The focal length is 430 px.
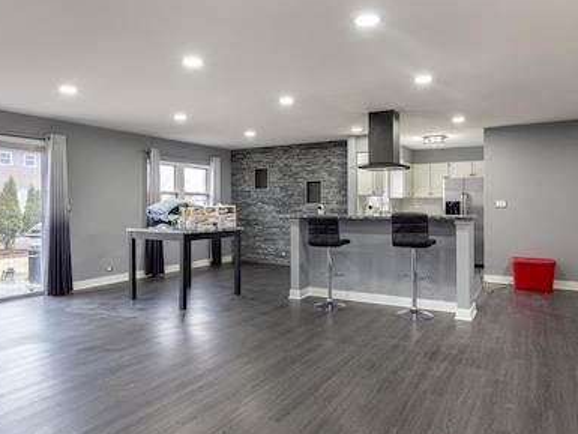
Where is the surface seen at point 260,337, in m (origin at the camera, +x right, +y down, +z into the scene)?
(-0.28, 1.17, 4.15)

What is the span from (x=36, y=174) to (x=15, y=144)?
52 centimetres

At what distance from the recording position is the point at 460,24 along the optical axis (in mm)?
3030

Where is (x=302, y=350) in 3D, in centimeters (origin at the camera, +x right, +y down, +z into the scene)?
(12, 118, 376)

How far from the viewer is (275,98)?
5.18m

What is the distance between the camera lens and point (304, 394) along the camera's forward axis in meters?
2.88

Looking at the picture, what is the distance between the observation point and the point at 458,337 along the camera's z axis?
13.6 ft

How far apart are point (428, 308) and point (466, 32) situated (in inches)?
127

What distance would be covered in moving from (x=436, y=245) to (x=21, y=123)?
19.0 feet

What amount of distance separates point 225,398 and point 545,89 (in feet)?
15.1

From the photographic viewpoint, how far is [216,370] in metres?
3.30

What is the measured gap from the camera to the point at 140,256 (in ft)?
25.4

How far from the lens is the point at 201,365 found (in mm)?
3395

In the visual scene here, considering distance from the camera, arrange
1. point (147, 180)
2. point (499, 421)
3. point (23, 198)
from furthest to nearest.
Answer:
1. point (147, 180)
2. point (23, 198)
3. point (499, 421)

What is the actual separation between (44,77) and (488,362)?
4870 millimetres

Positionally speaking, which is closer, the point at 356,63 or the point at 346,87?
the point at 356,63

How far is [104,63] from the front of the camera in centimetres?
388

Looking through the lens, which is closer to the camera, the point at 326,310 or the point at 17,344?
the point at 17,344

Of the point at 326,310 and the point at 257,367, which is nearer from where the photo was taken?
the point at 257,367

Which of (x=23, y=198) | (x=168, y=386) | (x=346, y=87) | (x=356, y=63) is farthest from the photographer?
(x=23, y=198)

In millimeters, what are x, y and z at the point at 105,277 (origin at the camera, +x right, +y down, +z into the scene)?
(-3056, 1004, 7111)

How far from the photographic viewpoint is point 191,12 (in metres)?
2.86

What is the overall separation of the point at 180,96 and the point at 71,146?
8.56 ft
